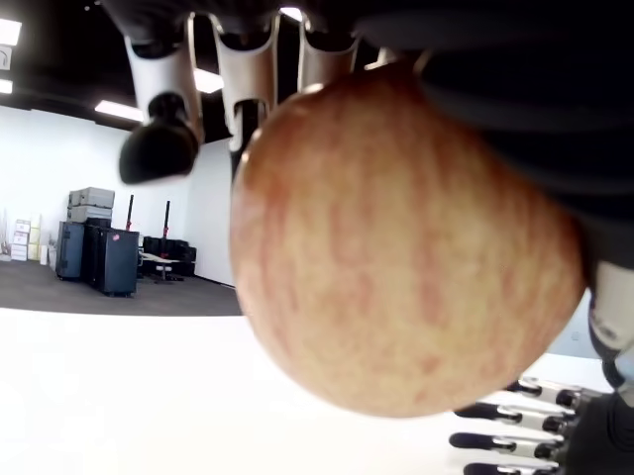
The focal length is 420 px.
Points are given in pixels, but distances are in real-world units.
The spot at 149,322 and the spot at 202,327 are 9.4 cm apart.
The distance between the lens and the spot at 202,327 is 67.4 cm.
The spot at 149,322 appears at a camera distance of 62.8 cm.
